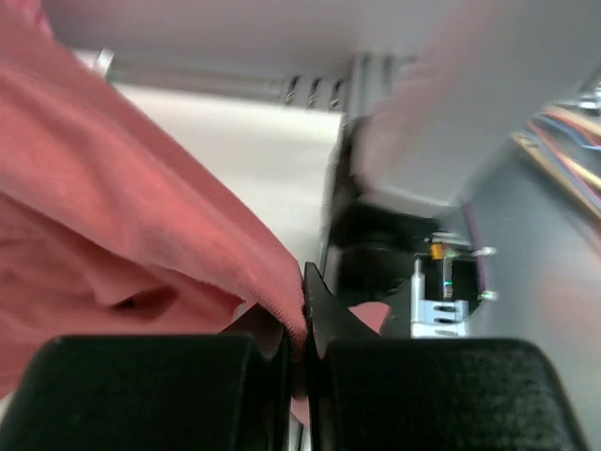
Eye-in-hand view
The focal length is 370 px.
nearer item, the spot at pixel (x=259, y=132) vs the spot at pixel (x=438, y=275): The spot at pixel (x=438, y=275).
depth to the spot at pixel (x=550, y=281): 34 cm.
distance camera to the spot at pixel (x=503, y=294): 33 cm.
